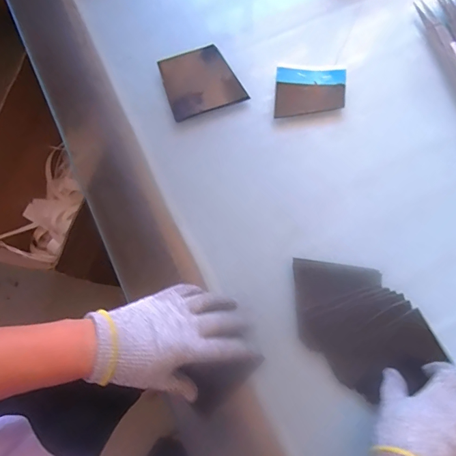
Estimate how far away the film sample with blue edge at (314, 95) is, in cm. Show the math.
Endpoints: (275, 92), (345, 92)
True size ~ 9.2 cm
Apparent size = 345 - 275 = 70 px
Focal length ~ 400 px
Distance from the camera = focal length * true size / apparent size = 400 * 9.2 / 70 = 52.6 cm
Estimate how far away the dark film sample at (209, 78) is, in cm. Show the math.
Endpoints: (168, 101), (237, 78)
True size ~ 9.7 cm
Apparent size = sqrt((237 - 168)**2 + (101 - 78)**2) = 73 px
Distance from the camera = focal length * true size / apparent size = 400 * 9.7 / 73 = 53.2 cm
